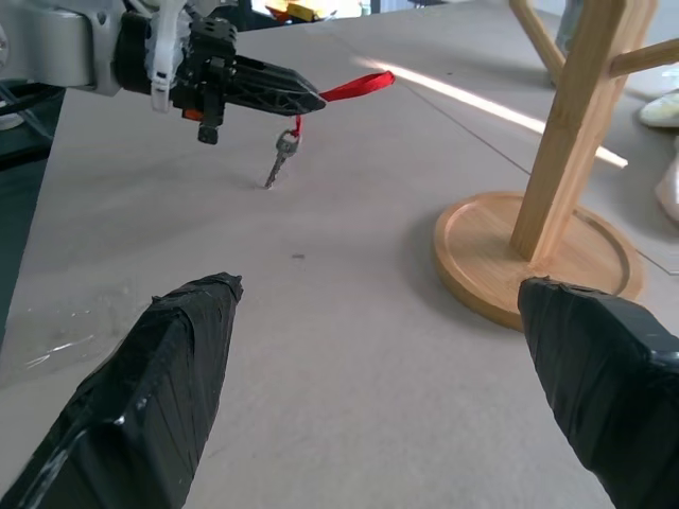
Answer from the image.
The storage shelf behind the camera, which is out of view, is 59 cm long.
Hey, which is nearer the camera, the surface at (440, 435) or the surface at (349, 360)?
the surface at (440, 435)
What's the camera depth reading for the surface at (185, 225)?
~313 millimetres
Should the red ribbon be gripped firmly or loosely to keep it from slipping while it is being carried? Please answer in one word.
Firmly
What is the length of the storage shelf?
59 cm
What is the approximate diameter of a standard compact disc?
A standard compact disc is approximately 12 centimetres in diameter.
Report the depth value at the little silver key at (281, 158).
~336 millimetres
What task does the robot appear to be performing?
The robot appears to be hanging a key by its ribbon on a wooden rack.
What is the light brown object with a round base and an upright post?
A wooden stand
